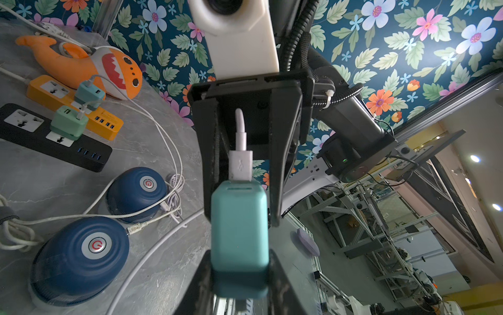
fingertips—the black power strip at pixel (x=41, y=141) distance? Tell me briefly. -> Looks like 41.0 centimetres.
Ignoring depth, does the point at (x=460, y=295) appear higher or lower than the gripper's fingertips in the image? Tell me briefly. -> The point at (x=460, y=295) is lower in the image.
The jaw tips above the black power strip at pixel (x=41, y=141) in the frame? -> No.
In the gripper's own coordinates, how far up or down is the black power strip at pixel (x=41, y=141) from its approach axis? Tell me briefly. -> Shift 2.3 centimetres down.
